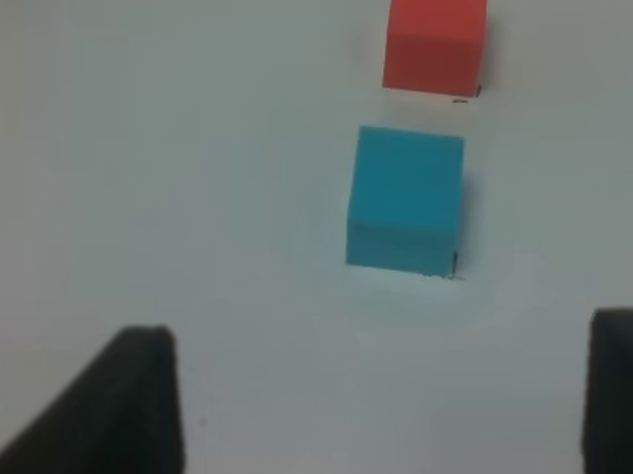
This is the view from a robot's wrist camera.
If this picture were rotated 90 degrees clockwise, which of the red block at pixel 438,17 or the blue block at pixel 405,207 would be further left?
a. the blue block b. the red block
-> a
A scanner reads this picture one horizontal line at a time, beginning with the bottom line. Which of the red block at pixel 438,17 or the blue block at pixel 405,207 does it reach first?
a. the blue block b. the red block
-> a
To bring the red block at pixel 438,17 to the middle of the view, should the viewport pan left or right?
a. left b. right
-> b
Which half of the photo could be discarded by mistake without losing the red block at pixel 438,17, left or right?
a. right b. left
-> b
